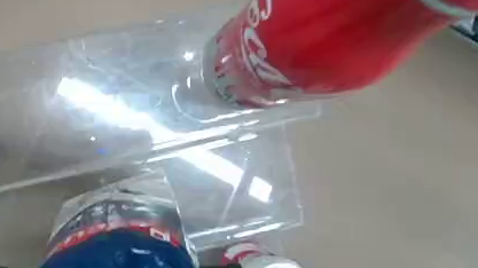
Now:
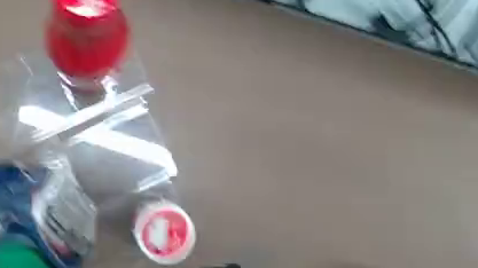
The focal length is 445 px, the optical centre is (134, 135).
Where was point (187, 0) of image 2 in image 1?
out of view
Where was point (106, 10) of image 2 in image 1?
moved
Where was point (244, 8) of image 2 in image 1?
hidden
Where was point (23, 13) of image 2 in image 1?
out of view
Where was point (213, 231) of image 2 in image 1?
out of view
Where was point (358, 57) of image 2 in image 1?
out of view
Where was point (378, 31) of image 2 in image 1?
out of view
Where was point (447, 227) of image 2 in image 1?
out of view
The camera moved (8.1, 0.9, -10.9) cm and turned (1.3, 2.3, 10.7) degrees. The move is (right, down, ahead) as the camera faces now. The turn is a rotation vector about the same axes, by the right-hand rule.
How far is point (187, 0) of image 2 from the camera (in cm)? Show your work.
Same point in image 1: out of view, so can't triangulate
Depth ≈ 53.6 cm
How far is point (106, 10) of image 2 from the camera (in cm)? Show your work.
Same point in image 1: it moved, so can't triangulate
Depth ≈ 19.4 cm
